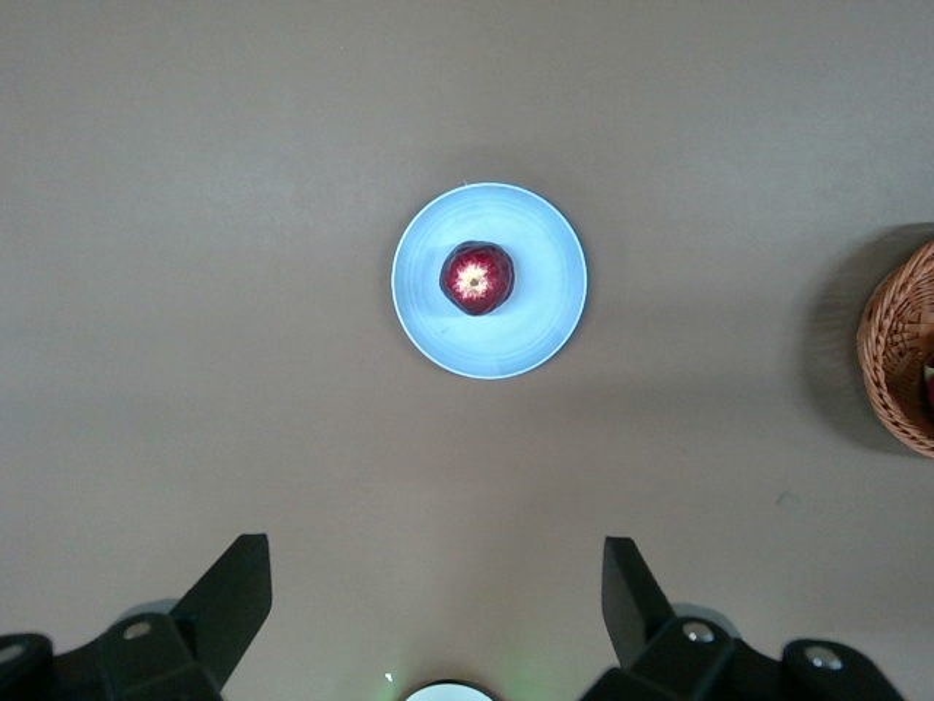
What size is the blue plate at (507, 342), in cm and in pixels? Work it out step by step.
Real size ~ 20.0 cm
Edges: (488, 183), (488, 378)
Apparent size = 378 - 183 = 195 px
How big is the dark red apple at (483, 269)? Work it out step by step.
Real size ~ 6.9 cm
Edges: (454, 303), (502, 248)
Apparent size = sqrt((502 - 454)**2 + (303 - 248)**2) = 73 px
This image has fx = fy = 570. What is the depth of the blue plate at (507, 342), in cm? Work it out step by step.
Distance = focal length * real size / apparent size = 570 * 20.0 / 195 = 58.5 cm
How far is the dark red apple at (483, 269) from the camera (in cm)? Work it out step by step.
Distance = focal length * real size / apparent size = 570 * 6.9 / 73 = 53.9 cm
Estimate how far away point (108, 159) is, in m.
0.587
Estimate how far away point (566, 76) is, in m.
0.558
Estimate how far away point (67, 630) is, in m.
0.708
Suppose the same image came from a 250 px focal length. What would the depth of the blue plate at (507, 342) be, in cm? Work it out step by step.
Distance = focal length * real size / apparent size = 250 * 20.0 / 195 = 25.6 cm
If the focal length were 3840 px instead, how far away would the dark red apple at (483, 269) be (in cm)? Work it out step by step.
Distance = focal length * real size / apparent size = 3840 * 6.9 / 73 = 363.0 cm
